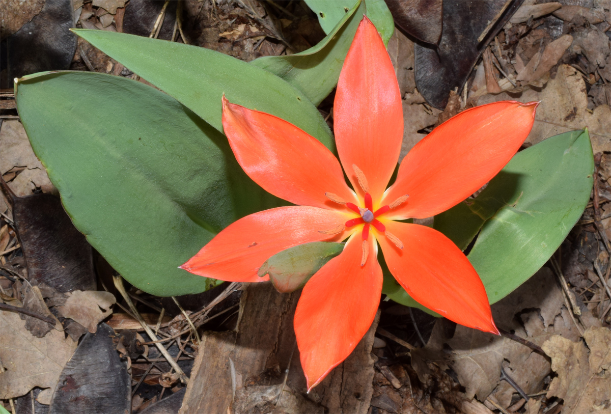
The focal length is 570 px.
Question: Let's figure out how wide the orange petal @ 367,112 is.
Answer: roughly 0.02m

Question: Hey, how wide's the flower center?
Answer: roughly 0.03m

